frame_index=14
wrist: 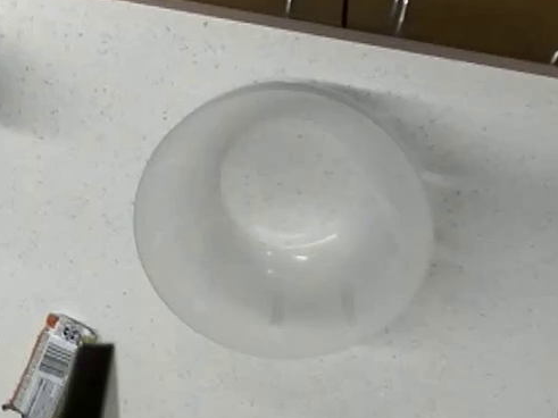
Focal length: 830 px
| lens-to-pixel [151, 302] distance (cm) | 68.8 |
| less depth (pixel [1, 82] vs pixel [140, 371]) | pixel [1, 82] |
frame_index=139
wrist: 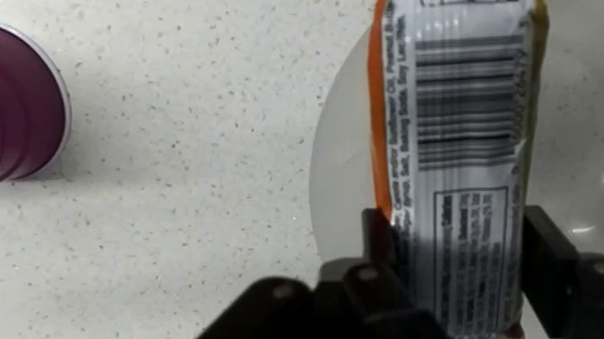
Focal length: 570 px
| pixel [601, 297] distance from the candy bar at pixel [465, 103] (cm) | 5.2 |
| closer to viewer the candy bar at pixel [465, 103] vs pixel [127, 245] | candy bar at pixel [465, 103] |
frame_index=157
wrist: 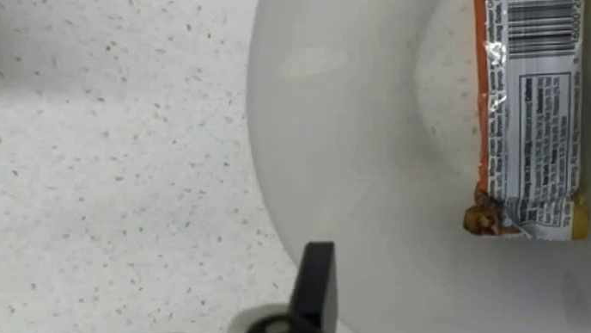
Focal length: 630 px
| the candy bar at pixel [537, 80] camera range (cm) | 21.8 |
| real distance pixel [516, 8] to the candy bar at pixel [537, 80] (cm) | 2.7 |
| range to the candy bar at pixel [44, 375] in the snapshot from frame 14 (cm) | 69.6 |
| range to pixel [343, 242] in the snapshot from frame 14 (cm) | 64.3 |
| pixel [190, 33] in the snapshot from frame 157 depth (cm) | 28.1 |
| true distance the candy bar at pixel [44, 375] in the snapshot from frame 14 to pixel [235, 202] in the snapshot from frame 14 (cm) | 23.2 |
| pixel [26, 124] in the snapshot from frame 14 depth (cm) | 63.1 |
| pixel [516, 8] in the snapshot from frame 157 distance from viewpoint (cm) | 21.5 |
